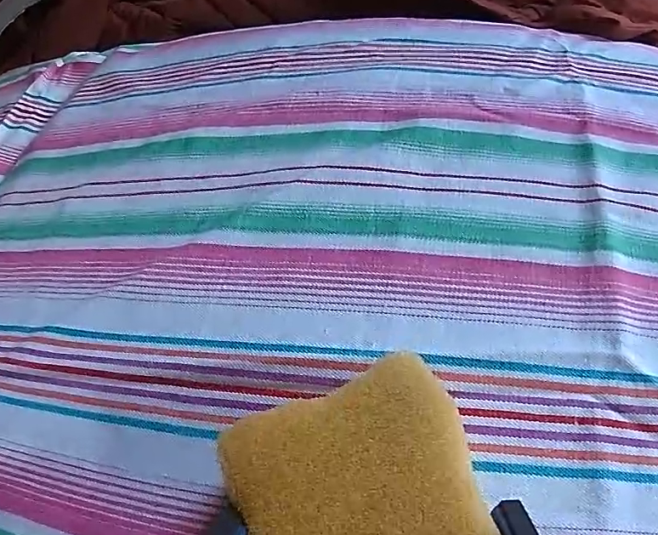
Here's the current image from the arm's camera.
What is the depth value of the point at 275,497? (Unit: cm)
10.3 cm
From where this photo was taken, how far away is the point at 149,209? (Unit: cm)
21.4 cm
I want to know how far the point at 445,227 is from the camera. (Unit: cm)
18.0 cm
